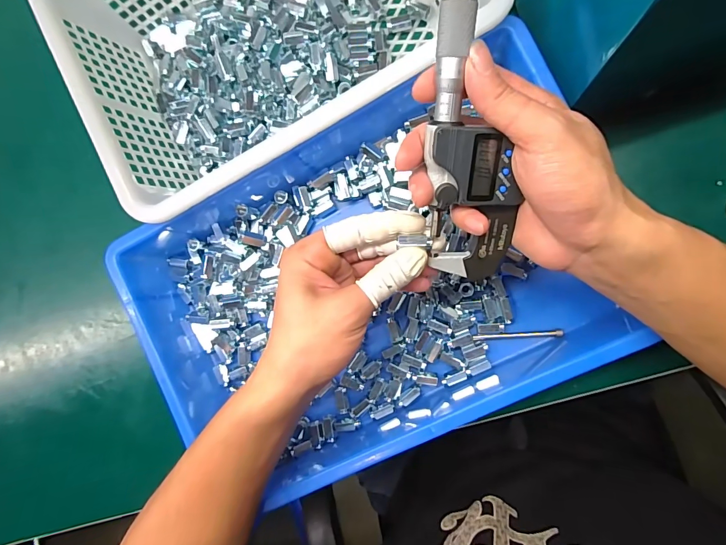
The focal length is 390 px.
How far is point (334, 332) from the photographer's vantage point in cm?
21.7

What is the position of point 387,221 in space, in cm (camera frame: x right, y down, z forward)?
(1.5, -3.0, 23.3)

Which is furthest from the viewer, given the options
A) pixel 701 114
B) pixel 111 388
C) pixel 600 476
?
pixel 111 388

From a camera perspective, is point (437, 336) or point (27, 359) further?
point (27, 359)

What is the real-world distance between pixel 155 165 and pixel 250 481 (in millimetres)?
260

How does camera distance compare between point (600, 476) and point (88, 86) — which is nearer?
point (88, 86)

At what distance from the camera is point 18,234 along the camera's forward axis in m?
0.42

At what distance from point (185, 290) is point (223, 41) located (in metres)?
0.23

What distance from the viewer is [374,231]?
0.23 m

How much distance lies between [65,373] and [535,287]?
0.47 meters

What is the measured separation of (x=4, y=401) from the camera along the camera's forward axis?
41.8 cm

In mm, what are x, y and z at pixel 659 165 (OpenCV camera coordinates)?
(235, -85, 301)

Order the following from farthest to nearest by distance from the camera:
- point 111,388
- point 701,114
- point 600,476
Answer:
point 111,388
point 600,476
point 701,114

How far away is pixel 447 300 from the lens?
0.33 meters

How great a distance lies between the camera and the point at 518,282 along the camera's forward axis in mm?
316

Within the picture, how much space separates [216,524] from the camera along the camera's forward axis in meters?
0.25

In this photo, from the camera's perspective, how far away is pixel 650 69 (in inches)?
11.08

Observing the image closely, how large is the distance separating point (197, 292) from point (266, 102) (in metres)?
0.18

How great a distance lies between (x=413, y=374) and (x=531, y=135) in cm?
21.4

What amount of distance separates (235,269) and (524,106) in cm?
26.5

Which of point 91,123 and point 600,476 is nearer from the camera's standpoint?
point 91,123

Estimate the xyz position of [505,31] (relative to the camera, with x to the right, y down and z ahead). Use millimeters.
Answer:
(100, -168, 269)

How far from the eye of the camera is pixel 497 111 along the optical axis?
18.8 cm
